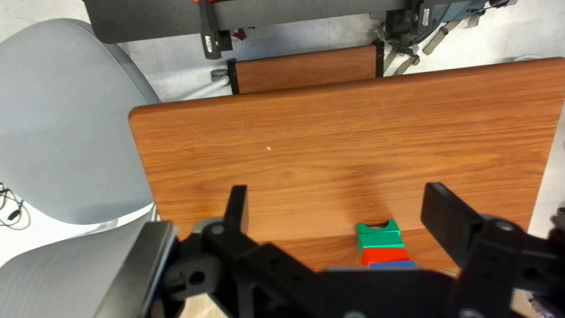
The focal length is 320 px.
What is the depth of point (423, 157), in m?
0.480
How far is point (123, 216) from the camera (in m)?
0.934
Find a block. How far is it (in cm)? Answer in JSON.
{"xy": [375, 255], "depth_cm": 47.0}
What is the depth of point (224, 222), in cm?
11.8
